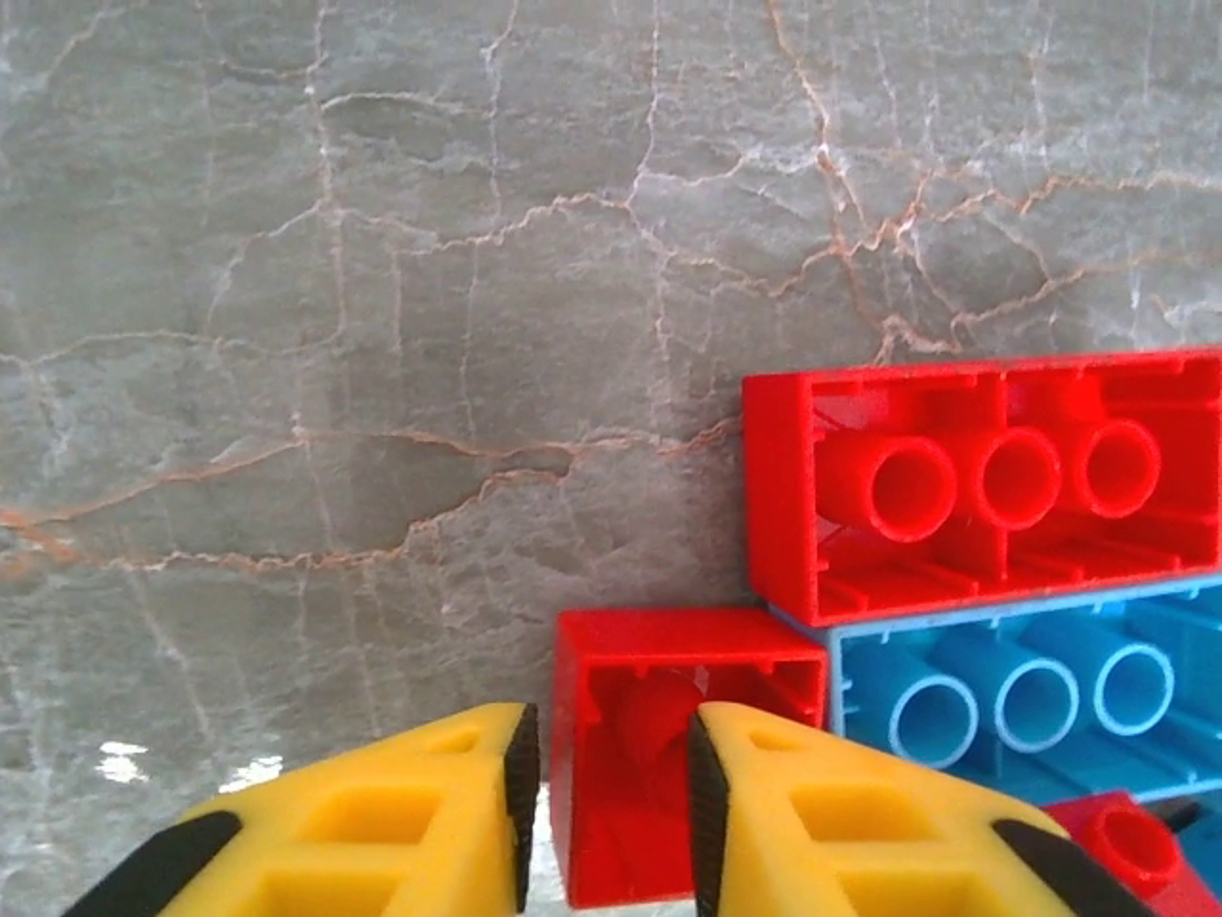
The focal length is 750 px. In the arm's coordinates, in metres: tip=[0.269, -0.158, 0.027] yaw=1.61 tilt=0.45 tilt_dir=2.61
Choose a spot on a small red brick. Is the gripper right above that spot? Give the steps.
Small red brick: at (659, 765)
Where the gripper would land: (611, 738)
Gap right in the image ~ 0.005 m
Gap up in the image ~ -0.002 m
Image right, in the arm's axes = (cos(yaw), sin(yaw)) = (cos(1.61), sin(1.61)) = (-0.039, 0.999)
Image up, in the arm's axes = (-sin(yaw), cos(yaw)) = (-0.999, -0.039)
Move = gap right * image right + gap up * image up = 0.005 * (-0.039, 0.999) + (-0.002) * (-0.999, -0.039) = (0.002, 0.005) m
Goal = tip + move = (0.269, -0.158) + (0.002, 0.005) = (0.271, -0.153) m
Distance to move = sqrt(0.002**2 + 0.005**2) = 0.005 m
Lined up (within 0.02 m)? 0.005 < 0.02, so yes
